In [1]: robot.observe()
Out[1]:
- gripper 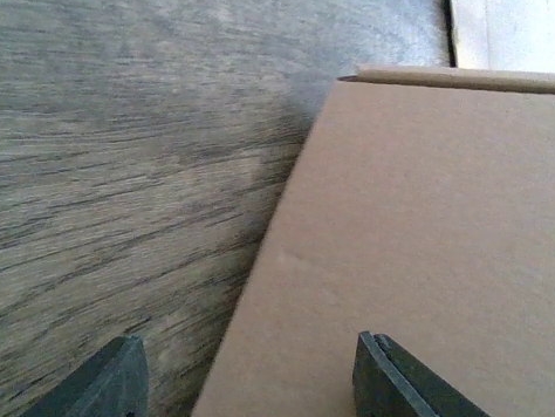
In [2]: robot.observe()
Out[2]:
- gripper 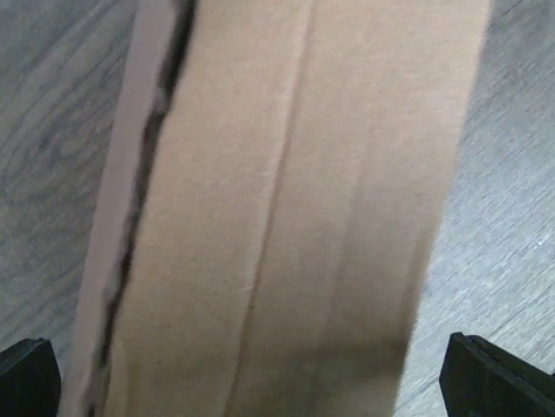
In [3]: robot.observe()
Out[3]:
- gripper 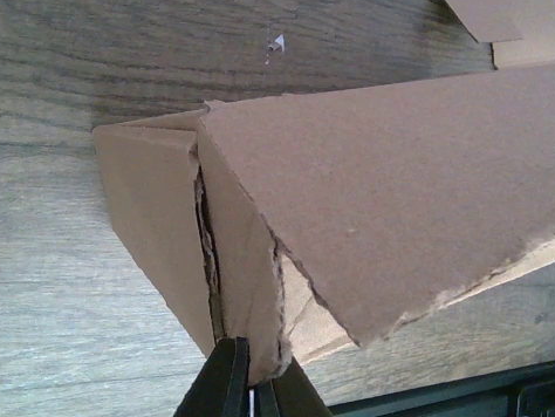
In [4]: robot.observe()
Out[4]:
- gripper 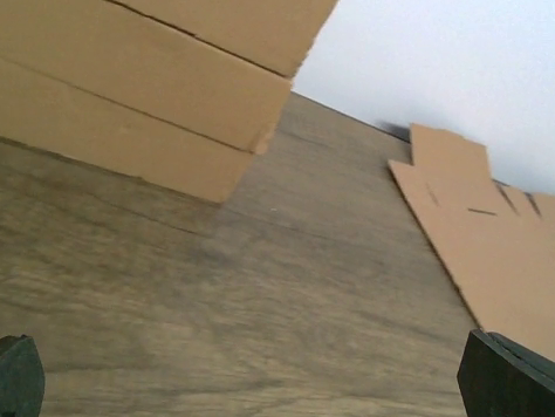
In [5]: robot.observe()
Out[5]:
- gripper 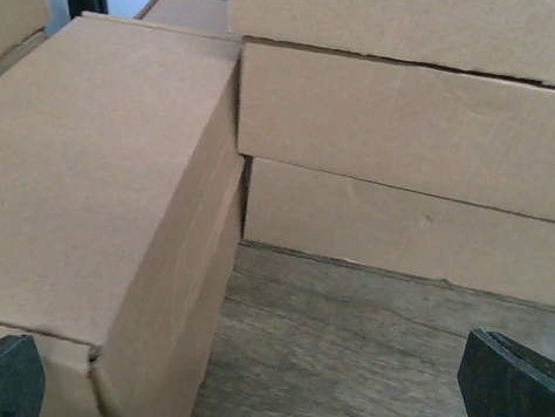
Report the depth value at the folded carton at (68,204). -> 13 cm.
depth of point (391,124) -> 20 cm.
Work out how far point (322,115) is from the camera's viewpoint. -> 20 cm.
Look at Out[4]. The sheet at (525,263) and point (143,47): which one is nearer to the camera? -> Point (143,47).
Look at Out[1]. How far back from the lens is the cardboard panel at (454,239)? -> 11 cm.
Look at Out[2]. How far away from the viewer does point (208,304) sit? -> 8 cm.
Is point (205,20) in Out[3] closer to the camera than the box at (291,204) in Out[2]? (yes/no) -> No.
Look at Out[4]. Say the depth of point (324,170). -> 48 cm.
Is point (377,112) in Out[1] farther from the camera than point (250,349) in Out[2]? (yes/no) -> Yes.
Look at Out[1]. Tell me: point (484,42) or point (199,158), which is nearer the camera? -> Point (199,158).
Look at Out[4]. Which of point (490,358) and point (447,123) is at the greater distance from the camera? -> Point (447,123).
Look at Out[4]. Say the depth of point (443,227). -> 52 cm.
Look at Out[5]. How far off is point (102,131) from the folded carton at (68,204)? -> 4 cm.
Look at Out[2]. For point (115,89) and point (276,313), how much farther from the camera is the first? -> 18 cm.
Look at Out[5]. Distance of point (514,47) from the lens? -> 17 cm.
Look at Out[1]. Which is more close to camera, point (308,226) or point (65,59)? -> Point (65,59).
